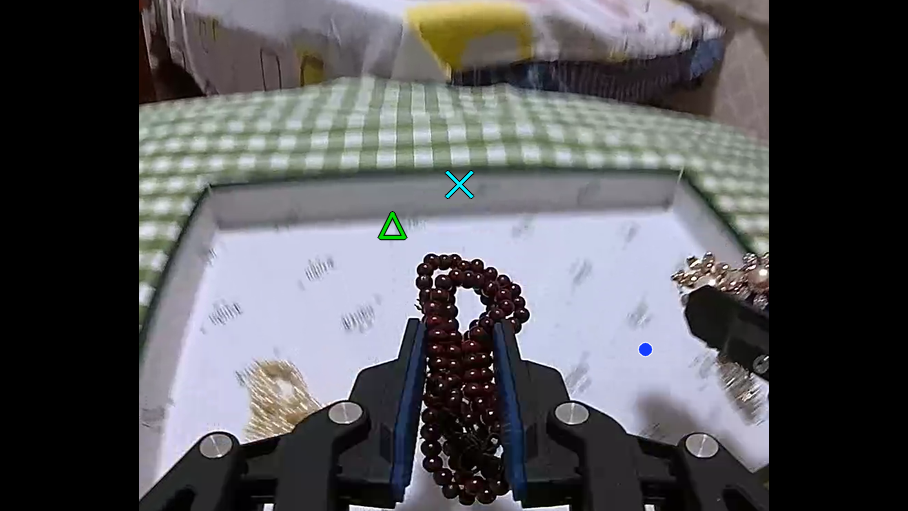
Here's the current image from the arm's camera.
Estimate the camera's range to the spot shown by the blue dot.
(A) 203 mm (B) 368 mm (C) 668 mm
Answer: A
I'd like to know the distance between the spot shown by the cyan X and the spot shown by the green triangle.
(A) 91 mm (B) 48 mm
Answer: B
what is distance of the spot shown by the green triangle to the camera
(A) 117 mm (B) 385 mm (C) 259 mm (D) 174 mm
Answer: C
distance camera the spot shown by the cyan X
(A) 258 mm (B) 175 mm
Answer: A
